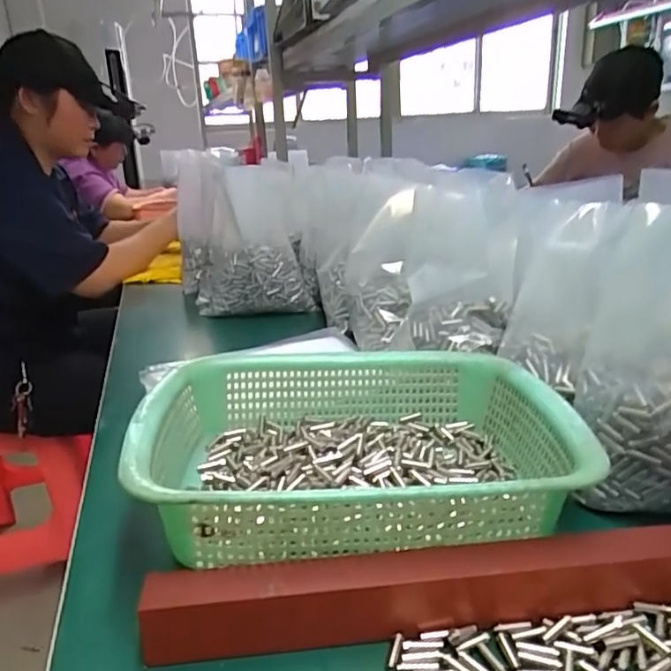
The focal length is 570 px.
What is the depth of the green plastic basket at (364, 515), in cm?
43.0
